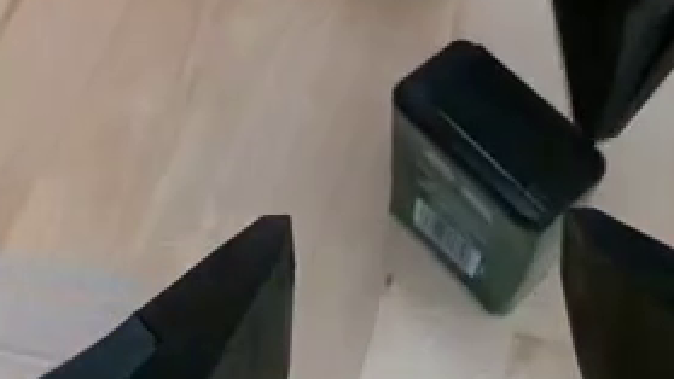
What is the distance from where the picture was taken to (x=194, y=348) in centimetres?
6.9

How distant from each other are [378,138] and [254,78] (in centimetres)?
5.8

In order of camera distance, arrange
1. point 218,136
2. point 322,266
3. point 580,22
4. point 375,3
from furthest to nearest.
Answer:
point 375,3 > point 218,136 > point 322,266 > point 580,22

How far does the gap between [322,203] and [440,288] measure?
2.09 inches

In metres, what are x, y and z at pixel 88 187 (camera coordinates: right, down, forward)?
(-0.095, -0.001, 0.301)

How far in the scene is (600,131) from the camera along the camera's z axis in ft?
0.76

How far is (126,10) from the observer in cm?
33.7

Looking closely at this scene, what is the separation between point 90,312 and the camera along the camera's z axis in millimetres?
281

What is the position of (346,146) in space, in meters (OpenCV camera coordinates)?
(0.004, -0.017, 0.303)

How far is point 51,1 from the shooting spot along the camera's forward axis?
1.117 ft

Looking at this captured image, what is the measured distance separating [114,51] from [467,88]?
17.4cm

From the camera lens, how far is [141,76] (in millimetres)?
321

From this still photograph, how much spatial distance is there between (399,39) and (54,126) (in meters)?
0.14

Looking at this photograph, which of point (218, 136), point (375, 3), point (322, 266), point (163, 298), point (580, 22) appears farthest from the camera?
point (375, 3)

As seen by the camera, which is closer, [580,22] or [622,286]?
[622,286]

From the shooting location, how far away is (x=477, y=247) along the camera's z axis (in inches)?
9.45

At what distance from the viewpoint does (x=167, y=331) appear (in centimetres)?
7.2

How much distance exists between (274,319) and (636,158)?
240 mm

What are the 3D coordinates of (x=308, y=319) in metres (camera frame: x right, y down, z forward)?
(-0.010, 0.044, 0.276)

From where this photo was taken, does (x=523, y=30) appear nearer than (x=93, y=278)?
No

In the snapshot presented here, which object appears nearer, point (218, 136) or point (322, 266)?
point (322, 266)

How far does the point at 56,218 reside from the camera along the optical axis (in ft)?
0.97

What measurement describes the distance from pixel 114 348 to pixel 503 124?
16.0 centimetres
